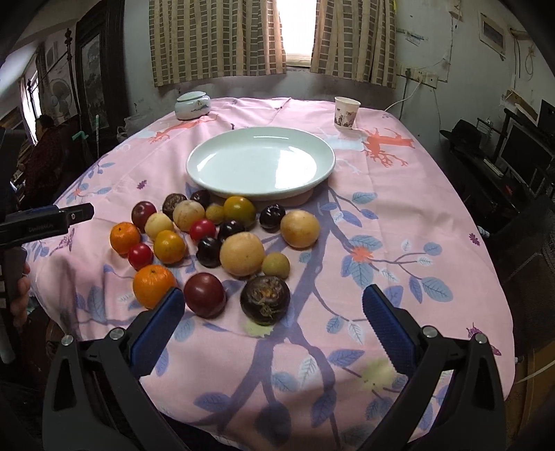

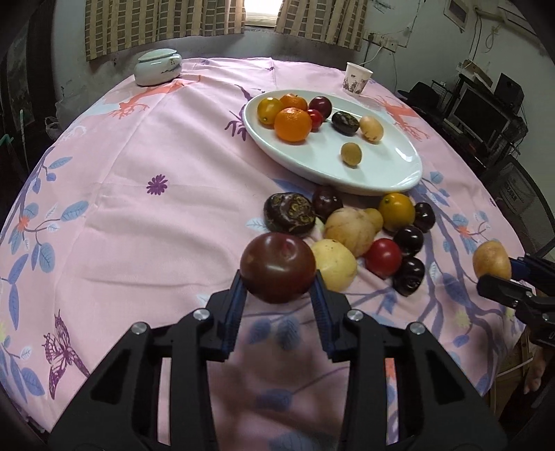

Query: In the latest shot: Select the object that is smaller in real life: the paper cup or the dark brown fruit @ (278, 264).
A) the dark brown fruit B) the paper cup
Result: A)
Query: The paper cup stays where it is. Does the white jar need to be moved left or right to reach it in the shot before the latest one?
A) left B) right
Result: B)
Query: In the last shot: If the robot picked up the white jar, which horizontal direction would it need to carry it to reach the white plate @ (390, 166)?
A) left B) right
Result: B)
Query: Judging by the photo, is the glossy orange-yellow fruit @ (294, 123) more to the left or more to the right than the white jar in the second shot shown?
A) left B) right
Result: B)
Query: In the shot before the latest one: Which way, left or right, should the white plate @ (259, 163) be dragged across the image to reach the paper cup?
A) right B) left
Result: A)
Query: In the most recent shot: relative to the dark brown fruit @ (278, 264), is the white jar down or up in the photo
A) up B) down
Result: A)
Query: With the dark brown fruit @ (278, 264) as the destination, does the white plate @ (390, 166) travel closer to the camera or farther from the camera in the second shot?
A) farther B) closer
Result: B)
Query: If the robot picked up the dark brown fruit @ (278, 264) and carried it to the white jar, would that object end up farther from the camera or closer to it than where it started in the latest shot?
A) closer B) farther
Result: B)
